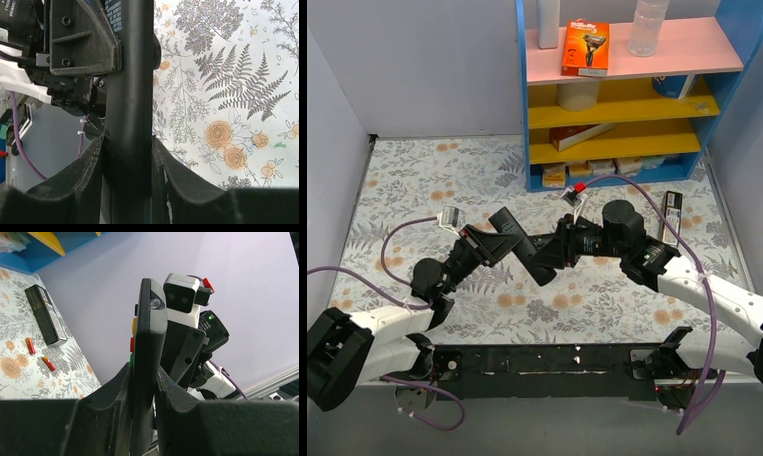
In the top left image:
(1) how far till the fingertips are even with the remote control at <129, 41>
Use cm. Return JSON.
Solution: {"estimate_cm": 1.9}
